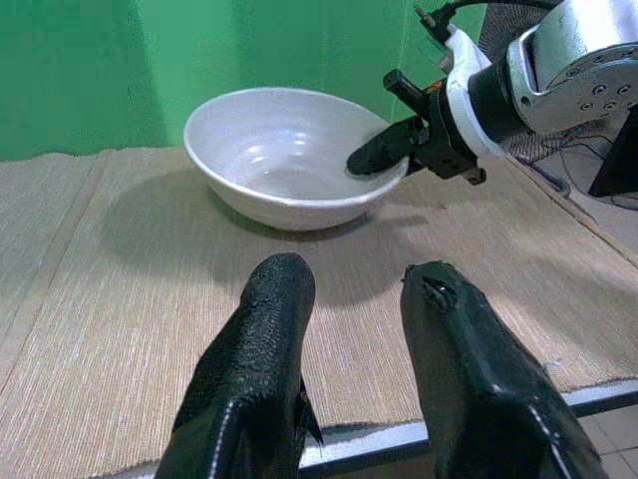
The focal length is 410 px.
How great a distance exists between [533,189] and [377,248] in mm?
177

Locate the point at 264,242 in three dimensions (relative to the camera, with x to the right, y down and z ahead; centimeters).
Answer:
(-4.2, 0.3, 29.5)

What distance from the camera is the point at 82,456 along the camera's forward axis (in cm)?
17.7

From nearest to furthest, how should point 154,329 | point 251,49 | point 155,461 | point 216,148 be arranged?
1. point 155,461
2. point 154,329
3. point 216,148
4. point 251,49

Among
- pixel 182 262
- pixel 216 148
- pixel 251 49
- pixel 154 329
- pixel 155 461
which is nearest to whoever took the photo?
pixel 155 461

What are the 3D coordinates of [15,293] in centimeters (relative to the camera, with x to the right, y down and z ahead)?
(-19.3, 3.4, 25.1)

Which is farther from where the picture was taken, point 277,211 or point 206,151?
point 206,151

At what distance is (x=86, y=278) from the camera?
0.262 m

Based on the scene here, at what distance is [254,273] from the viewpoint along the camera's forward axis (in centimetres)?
8.5

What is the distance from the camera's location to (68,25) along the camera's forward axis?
0.327 meters

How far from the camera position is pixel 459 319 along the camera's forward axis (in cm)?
7.0

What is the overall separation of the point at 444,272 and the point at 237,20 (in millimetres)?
350

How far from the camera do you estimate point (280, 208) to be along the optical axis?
0.254 meters

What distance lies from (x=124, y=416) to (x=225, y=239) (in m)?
0.137

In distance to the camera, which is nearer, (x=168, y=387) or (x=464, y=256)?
(x=168, y=387)

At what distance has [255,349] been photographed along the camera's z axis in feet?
0.208

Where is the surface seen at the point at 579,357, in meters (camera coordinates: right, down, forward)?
(0.144, 0.066, 0.224)

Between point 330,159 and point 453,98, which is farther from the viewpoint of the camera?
point 330,159

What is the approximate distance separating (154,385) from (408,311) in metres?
0.162

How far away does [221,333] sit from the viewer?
6.9 centimetres

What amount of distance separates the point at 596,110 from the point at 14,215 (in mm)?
404

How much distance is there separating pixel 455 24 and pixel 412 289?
1.247 ft

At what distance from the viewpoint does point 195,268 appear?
0.273 metres
